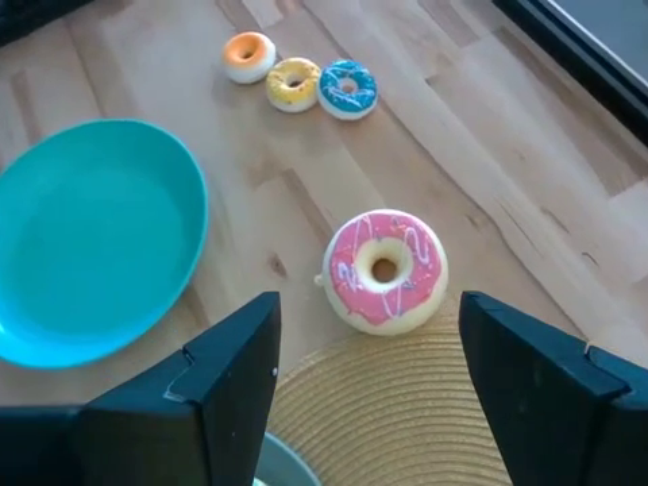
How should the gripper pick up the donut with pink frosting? Gently, by its outer sides.
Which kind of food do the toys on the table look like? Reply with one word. Donuts
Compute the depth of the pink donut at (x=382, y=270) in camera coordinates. ~29.4 centimeters
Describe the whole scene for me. A wooden table is seen from above, with a pink-frosted toy donut between two dark gripper fingers and three smaller donuts in orange, yellow and blue further back. A turquoise plate sits on the left, and a round woven tan mat lies at the bottom. Part of another blue-green dish shows at the bottom edge, and dark objects are partly visible in the top corners.
